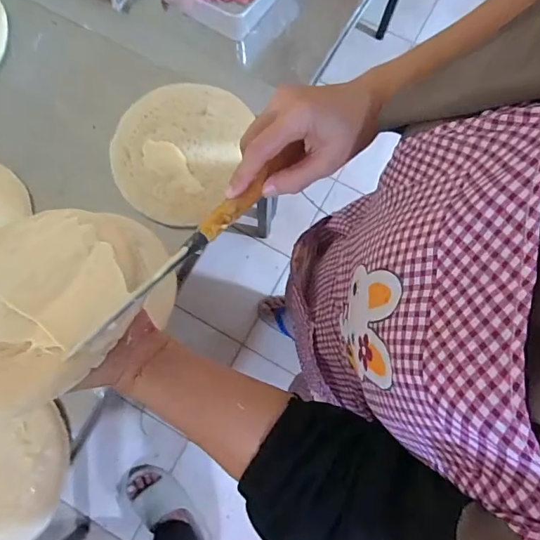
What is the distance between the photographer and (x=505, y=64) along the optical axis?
0.724ft

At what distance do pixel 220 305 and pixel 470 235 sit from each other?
1163 millimetres

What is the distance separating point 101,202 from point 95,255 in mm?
258

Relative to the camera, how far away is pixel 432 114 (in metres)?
0.254

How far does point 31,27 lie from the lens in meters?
0.627

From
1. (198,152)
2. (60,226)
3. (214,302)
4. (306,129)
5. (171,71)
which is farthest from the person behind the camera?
(214,302)

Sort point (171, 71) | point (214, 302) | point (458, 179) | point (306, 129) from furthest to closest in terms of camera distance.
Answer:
1. point (214, 302)
2. point (171, 71)
3. point (306, 129)
4. point (458, 179)

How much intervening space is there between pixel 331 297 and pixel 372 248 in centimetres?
16.5

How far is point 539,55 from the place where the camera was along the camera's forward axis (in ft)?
0.660

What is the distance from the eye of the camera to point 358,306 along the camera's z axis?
0.891 feet

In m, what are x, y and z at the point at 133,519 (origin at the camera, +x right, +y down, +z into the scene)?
(-0.375, 0.682, 1.221)

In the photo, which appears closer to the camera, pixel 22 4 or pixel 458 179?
pixel 458 179

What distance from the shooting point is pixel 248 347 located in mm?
1321

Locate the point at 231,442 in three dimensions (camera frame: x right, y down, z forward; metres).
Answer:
(-0.028, 0.125, 0.326)

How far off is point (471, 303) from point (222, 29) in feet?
2.320

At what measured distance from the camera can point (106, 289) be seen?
0.337 m

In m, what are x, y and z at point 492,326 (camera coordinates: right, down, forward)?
(0.083, 0.021, 0.169)

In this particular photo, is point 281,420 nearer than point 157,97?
Yes

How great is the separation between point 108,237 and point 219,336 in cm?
95.5

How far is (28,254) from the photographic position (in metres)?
0.378

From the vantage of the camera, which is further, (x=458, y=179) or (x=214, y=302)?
(x=214, y=302)

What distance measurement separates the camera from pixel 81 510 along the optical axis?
47.58 inches

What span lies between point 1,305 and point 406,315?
1.001 feet
